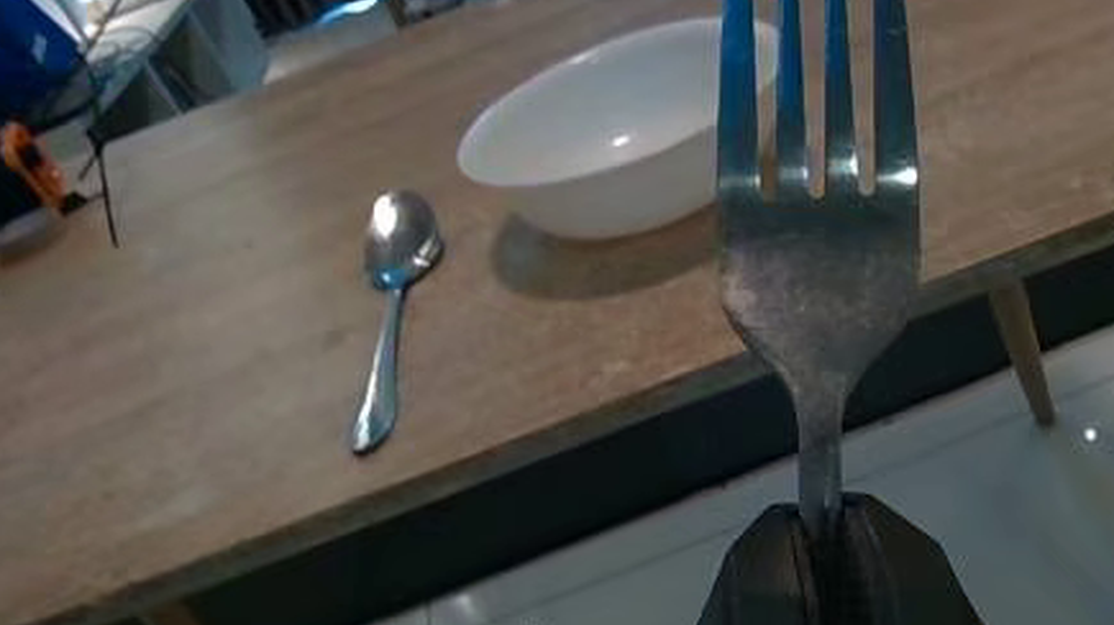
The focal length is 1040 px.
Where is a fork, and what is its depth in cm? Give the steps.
Position in the image: (818, 272)
Edges: (721, 209), (918, 200)
Apparent span = √((918 − 721)² + (209 − 200)²) = 197 px
Real span ≈ 2.3 cm
Depth = focal length × real span ÷ apparent span = 1040 × 2.3 ÷ 197 = 12.1 cm
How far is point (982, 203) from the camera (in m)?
0.359
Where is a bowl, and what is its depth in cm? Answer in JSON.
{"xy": [574, 137], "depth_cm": 47.2}
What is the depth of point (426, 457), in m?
0.351
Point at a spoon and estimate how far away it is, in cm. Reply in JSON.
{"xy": [403, 234], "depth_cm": 46.8}
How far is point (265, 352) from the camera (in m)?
0.451
